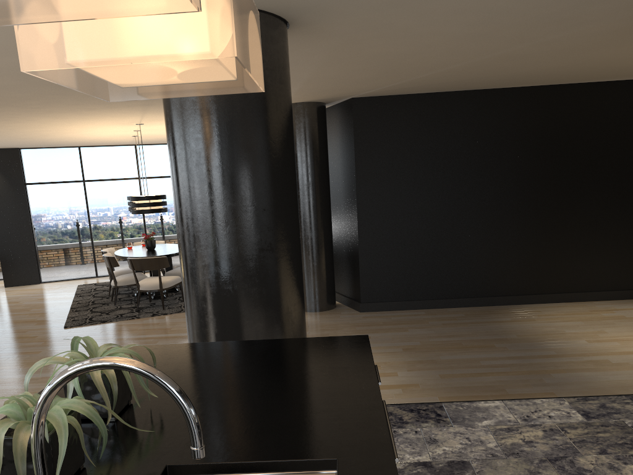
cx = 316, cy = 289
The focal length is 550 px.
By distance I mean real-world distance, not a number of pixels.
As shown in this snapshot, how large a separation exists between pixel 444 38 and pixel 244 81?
2821 mm

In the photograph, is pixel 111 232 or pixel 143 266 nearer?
pixel 143 266

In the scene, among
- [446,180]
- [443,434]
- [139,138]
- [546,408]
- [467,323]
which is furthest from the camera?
[139,138]

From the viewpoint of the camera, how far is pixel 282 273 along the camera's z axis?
11.6ft

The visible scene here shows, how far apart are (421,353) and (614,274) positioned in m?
3.36

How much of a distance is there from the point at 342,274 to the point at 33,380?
4.11 meters

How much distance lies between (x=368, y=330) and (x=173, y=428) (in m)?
4.93

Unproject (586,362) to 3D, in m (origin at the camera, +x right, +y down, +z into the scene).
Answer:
(2.44, 0.65, 4.93)

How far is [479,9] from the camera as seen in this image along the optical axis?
11.3ft

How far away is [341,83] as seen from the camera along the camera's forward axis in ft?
18.8

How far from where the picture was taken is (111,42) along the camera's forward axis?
1.34 metres

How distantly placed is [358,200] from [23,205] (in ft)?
24.8

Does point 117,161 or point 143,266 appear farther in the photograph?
point 117,161

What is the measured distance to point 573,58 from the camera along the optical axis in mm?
5153

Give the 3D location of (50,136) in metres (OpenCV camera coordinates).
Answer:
(-4.47, -2.57, 9.19)

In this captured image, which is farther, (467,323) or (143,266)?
(143,266)

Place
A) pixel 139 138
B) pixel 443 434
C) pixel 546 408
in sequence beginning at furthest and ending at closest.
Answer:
1. pixel 139 138
2. pixel 546 408
3. pixel 443 434

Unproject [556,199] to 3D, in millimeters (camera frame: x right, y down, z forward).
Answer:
(3043, -1144, 6915)

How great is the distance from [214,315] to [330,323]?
3538 millimetres

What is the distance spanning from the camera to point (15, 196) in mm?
10869

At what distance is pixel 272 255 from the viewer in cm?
344

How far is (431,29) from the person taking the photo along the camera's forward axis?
151 inches

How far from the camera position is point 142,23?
1.33 meters
